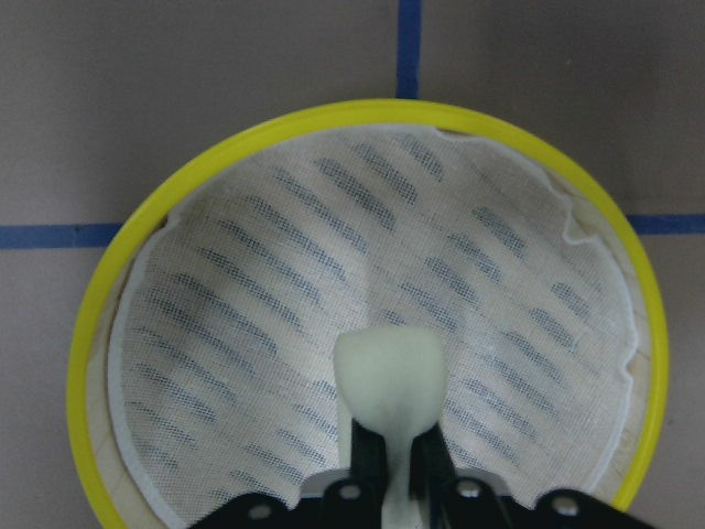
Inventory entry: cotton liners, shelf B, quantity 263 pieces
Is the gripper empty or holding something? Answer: Holding something
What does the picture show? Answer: A black gripper holds something whitish over a round, yellow-rimmed container lined with patterned white cloth, on a grey surface marked with blue lines.
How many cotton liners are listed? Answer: 263 pieces
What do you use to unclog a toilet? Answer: A plunger
How much distance separates the camera from point (132,353)? Answer: around 19.6 cm
How far away from the viewer does the point @ (390,370) sit? Answer: around 14.6 cm
Depth of point (532,432) from the viewer? Answer: around 22.3 cm
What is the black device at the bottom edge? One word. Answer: Gripper
What's the distance between the point @ (390,370) and point (217,77)? Answer: around 14.1 cm
